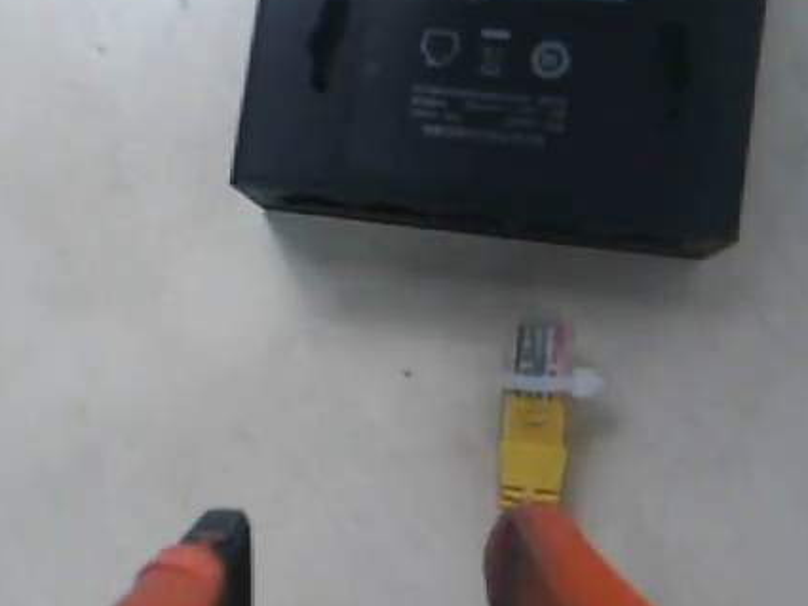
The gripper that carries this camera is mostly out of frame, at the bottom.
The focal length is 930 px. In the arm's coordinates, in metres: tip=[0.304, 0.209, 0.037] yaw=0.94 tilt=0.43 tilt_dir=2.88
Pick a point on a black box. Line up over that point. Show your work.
Black box: pixel (518, 73)
Going straight down, the gripper lands at: (424, 515)
Offset right in the picture ≈ 0.016 m
Offset up in the picture ≈ 0.075 m
Picture right, in the arm's axes = (cos(yaw), sin(yaw)) = (cos(0.94), sin(0.94)) = (0.590, 0.808)
Picture up, in the arm's axes = (-sin(yaw), cos(yaw)) = (-0.808, 0.590)
Move = offset right × picture right + offset up × picture up = 0.016 × (0.590, 0.808) + 0.075 × (-0.808, 0.590) = (-0.051, 0.057) m
Goal = tip + move = (0.304, 0.209) + (-0.051, 0.057) = (0.253, 0.266) m
Distance to move = √((-0.051)² + 0.057²) = 0.076 m
Lined up before the move (within 0.02 m)? 0.076 ≥ 0.02, so no
